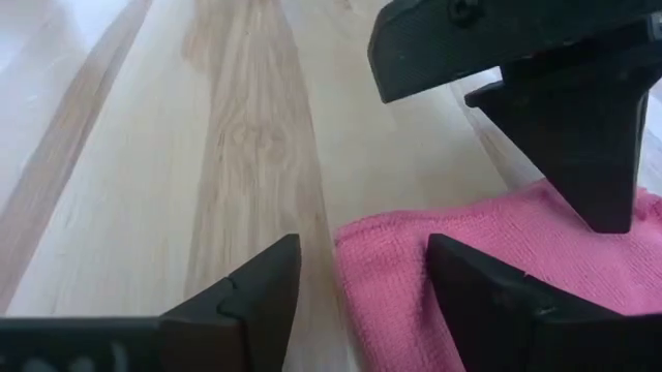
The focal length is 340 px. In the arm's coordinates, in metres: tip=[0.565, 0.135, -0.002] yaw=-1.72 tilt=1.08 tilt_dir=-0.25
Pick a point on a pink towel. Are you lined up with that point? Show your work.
Pink towel: pixel (522, 226)
Where the gripper would land if lowered vertically: (361, 252)
Error right in the picture ≈ 0.066 m
Error up in the picture ≈ 0.018 m
Picture right, in the arm's axes = (cos(yaw), sin(yaw)) = (cos(-1.72), sin(-1.72)) = (-0.149, -0.989)
Picture up, in the arm's axes = (-sin(yaw), cos(yaw)) = (0.989, -0.149)
Move = error right · picture right + error up · picture up = 0.066 · (-0.149, -0.989) + 0.018 · (0.989, -0.149) = (0.008, -0.068) m
Target = tip + move = (0.565, 0.135) + (0.008, -0.068) = (0.573, 0.067) m
Length of the move = √(0.008² + (-0.068)²) = 0.068 m
Lined up (within 0.02 m)? 0.068 ≥ 0.02, so no
